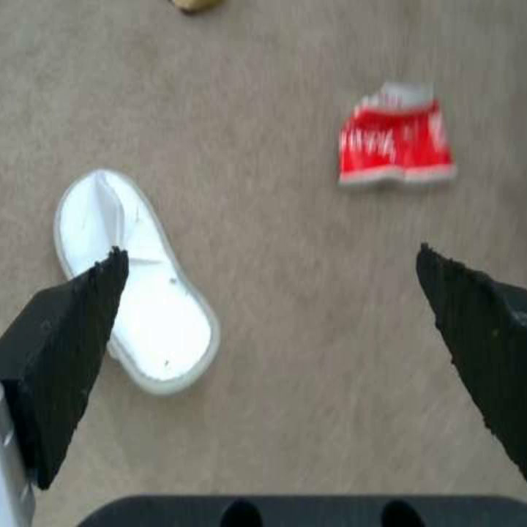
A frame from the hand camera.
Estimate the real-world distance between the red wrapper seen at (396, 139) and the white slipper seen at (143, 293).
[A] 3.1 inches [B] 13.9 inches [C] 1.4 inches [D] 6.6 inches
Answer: [B] 13.9 inches
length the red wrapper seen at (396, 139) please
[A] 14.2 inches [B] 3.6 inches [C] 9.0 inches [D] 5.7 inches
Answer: [D] 5.7 inches
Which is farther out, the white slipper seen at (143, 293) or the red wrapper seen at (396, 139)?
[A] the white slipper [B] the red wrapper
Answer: [B] the red wrapper
